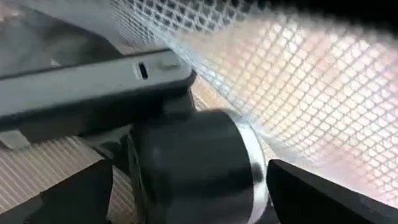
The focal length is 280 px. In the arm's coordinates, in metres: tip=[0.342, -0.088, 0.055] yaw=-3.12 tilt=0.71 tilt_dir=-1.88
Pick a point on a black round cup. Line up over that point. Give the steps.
Black round cup: at (190, 185)
Spot straight below the gripper: (199, 172)
Gap right in the image: about -0.005 m
Gap up in the image: about -0.005 m
Image right, in the arm's axes = (cos(yaw), sin(yaw)) = (cos(-3.12), sin(-3.12)) = (-1.000, -0.022)
Image up, in the arm's axes = (-sin(yaw), cos(yaw)) = (0.022, -1.000)
Move = gap right * image right + gap up * image up = -0.005 * (-1.000, -0.022) + (-0.005) * (0.022, -1.000) = (0.005, 0.005) m
Goal = tip + move = (0.342, -0.088) + (0.005, 0.005) = (0.347, -0.083) m
Length of the move = sqrt(0.005^2 + 0.005^2) = 0.007 m
Lined up before the move (within 0.02 m)? 0.007 < 0.02, so yes
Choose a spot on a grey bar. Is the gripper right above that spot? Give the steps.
Grey bar: at (71, 87)
Spot straight below the gripper: (199, 172)
Gap right in the image: about -0.050 m
Gap up in the image: about 0.030 m
Image right, in the arm's axes = (cos(yaw), sin(yaw)) = (cos(-3.12), sin(-3.12)) = (-1.000, -0.022)
Image up, in the arm's axes = (-sin(yaw), cos(yaw)) = (0.022, -1.000)
Move = gap right * image right + gap up * image up = -0.050 * (-1.000, -0.022) + 0.030 * (0.022, -1.000) = (0.051, -0.029) m
Goal = tip + move = (0.342, -0.088) + (0.051, -0.029) = (0.393, -0.117) m
Length of the move = sqrt(0.051^2 + (-0.029)^2) = 0.059 m
Lined up (within 0.02 m)? 0.059 >= 0.02, so no
